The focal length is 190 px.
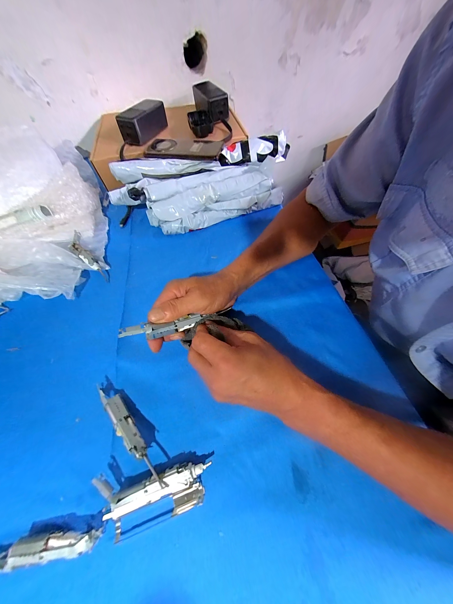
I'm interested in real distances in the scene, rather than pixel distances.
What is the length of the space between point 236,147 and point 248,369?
1.438 ft

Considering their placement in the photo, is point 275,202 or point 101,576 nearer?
point 101,576

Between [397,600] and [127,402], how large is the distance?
1.050 ft

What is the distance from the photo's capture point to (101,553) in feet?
0.630

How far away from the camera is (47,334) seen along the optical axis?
312 millimetres

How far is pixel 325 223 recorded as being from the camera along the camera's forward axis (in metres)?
0.324

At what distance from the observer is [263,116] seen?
633 mm

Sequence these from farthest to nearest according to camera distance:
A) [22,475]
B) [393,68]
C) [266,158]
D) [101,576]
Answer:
[393,68] → [266,158] → [22,475] → [101,576]

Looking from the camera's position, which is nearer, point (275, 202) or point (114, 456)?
point (114, 456)

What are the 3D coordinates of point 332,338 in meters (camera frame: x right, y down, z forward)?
(0.158, 0.054, 0.289)

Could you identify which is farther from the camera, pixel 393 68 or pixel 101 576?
pixel 393 68

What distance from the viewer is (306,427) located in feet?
0.644

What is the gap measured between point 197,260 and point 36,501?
1.224 feet

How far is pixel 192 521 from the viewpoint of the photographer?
0.654ft

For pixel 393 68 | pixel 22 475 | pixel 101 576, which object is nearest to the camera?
pixel 101 576

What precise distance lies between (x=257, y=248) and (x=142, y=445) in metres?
0.293

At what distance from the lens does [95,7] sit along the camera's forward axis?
0.347 metres

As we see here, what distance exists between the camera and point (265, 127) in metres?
0.658

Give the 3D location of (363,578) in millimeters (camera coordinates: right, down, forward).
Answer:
(123, 249, 175)

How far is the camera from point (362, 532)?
0.616ft

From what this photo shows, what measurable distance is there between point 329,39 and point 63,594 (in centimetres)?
114.3

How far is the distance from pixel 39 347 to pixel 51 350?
2.4 centimetres

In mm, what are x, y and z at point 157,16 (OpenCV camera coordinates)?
(-148, -613, 417)
